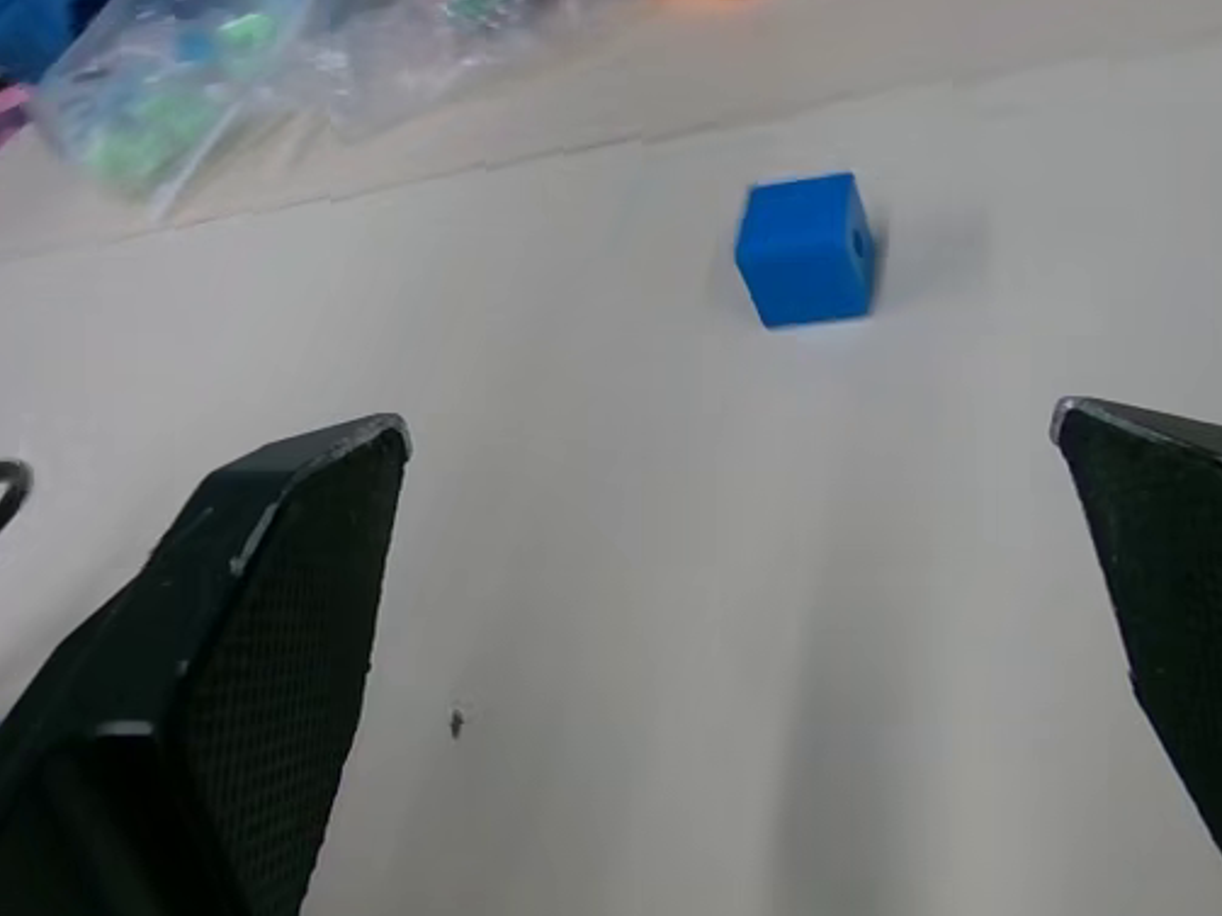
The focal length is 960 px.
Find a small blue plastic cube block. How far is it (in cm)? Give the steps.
Location: (805, 241)
Edge pixels: (794, 180), (815, 322)
Span in pixels = √((815 - 794)² + (322 - 180)²) = 144 px
True span ≈ 3.7 cm
Depth = focal length · true span / span in pixels = 960 · 3.7 / 144 = 24.7 cm
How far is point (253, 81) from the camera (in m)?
0.470
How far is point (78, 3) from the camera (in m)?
0.529
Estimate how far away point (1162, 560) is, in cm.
8.3
